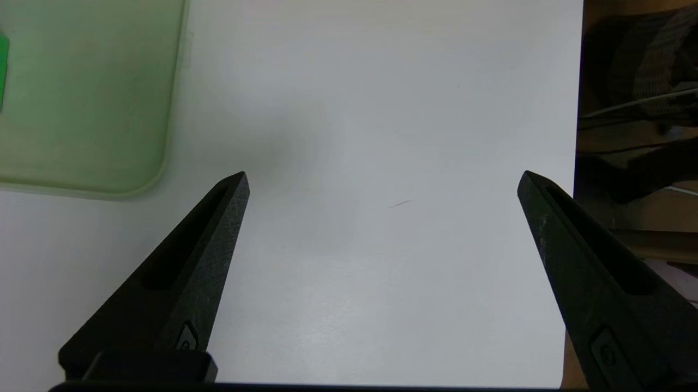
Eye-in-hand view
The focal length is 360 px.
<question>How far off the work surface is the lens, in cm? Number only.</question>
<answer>30.7</answer>
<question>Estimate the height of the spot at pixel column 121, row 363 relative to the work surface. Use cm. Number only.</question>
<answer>24.2</answer>
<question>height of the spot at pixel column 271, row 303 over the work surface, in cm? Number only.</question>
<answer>0.0</answer>
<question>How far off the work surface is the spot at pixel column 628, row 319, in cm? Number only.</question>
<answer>25.5</answer>
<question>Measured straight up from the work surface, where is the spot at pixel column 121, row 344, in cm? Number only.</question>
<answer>23.7</answer>
